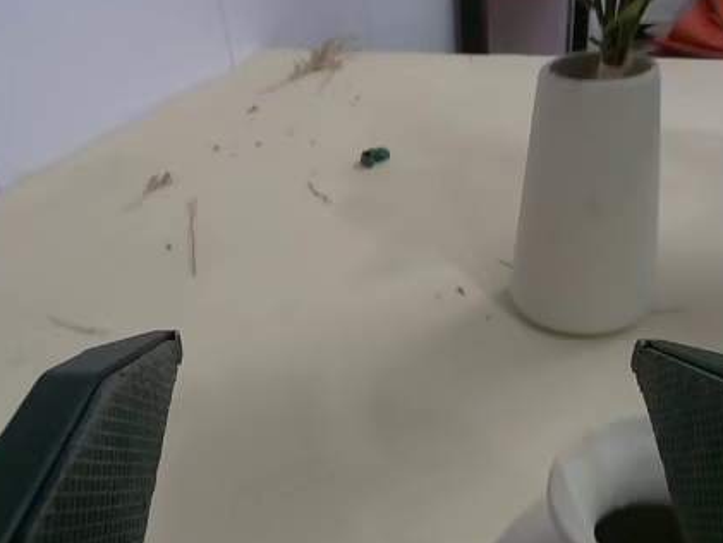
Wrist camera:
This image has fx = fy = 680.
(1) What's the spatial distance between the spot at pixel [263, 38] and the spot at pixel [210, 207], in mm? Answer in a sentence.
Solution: In the real scene, the spot at pixel [263, 38] and the spot at pixel [210, 207] are separated by 405 millimeters, point to point.
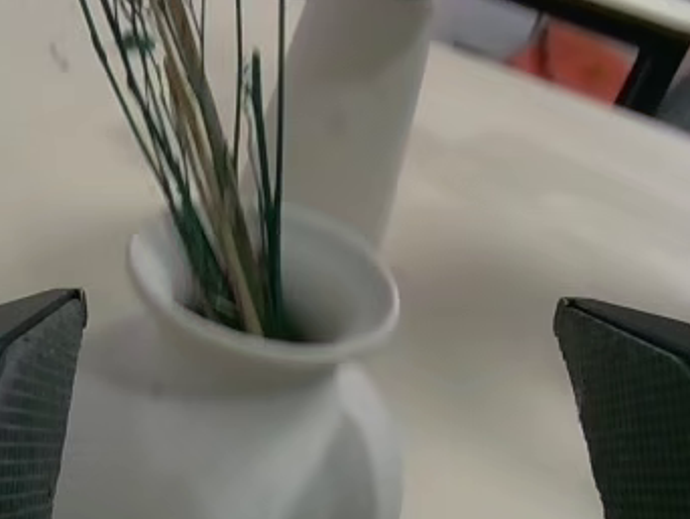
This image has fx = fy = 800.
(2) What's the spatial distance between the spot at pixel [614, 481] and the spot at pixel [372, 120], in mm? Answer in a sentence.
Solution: In the real scene, the spot at pixel [614, 481] and the spot at pixel [372, 120] are separated by 261 millimeters, point to point.
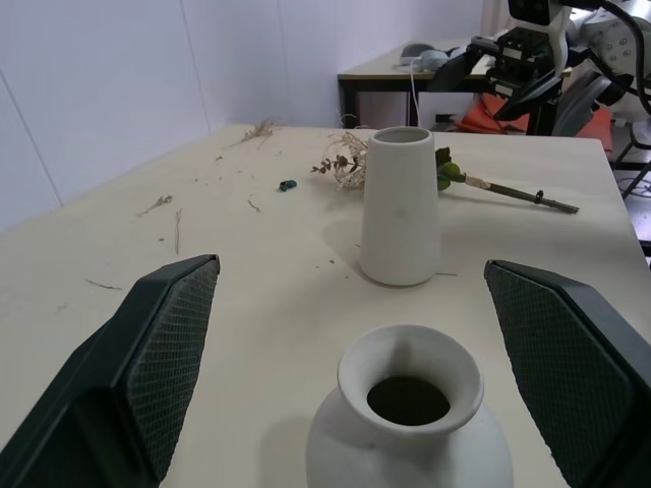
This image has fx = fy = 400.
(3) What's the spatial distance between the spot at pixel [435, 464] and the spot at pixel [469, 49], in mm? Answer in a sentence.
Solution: In the real scene, the spot at pixel [435, 464] and the spot at pixel [469, 49] are separated by 390 millimeters, point to point.
